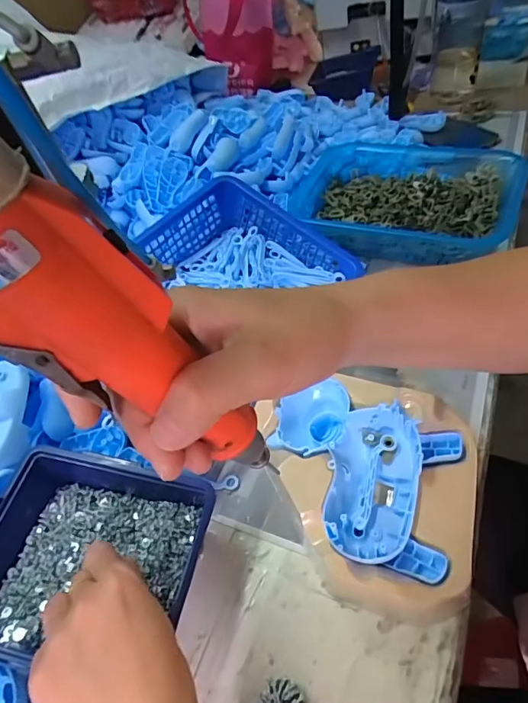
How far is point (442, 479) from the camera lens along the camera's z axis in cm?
34.3

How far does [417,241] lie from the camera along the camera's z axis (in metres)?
0.501

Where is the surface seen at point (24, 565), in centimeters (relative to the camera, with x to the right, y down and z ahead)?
(-18.5, 16.5, 34.9)

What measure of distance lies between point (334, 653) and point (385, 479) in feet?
0.419

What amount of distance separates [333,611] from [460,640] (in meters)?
0.087

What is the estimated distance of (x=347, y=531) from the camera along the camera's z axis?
336 mm

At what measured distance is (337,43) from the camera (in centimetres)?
95.9

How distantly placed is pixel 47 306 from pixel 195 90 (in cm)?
80.6

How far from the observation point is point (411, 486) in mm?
341

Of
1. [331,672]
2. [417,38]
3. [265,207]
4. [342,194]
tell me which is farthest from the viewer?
[417,38]

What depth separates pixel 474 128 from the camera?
69.8cm

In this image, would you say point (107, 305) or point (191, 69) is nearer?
point (107, 305)

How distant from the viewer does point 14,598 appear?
33.3 centimetres

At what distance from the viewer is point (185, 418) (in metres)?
0.163

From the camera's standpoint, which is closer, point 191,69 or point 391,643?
point 391,643

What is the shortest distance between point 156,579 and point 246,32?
3.121ft

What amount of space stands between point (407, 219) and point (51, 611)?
0.534m

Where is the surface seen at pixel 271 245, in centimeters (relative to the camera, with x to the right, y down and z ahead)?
(0.9, -12.7, 53.6)

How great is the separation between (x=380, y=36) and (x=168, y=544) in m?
1.058

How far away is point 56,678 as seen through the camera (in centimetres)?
23.2

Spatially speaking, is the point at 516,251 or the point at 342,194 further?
the point at 342,194

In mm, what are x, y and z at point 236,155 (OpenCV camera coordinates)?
(-39, -276, 636)

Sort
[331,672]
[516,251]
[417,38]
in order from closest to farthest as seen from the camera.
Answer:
[516,251] → [331,672] → [417,38]
